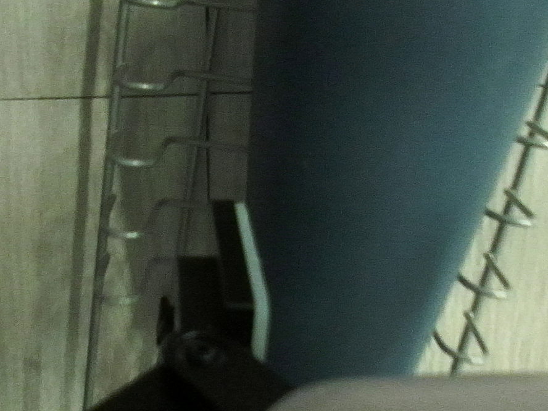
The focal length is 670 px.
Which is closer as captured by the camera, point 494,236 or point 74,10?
point 74,10

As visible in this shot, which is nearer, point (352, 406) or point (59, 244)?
point (352, 406)

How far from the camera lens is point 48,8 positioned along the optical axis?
26.9 cm

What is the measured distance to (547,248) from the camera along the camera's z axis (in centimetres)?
30.5

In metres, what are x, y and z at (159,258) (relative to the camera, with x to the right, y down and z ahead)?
(-0.053, 0.024, 0.302)

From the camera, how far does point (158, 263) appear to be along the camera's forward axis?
0.30 metres

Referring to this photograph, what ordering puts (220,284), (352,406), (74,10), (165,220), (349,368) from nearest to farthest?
1. (352,406)
2. (220,284)
3. (349,368)
4. (74,10)
5. (165,220)

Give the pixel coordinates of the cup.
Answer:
(415, 83)

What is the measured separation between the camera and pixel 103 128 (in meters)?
0.28

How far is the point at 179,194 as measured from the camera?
29.4 centimetres

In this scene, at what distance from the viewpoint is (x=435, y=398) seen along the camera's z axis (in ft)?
0.27

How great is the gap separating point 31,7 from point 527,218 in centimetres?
22.6

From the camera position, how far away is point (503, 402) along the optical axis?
0.268ft

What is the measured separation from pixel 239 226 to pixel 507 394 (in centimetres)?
6.1

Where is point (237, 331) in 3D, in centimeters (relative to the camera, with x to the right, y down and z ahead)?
(-0.6, 2.1, 11.0)

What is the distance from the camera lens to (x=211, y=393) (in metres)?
0.10

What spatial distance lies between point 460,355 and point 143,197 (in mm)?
158

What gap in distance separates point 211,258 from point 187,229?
0.17 meters
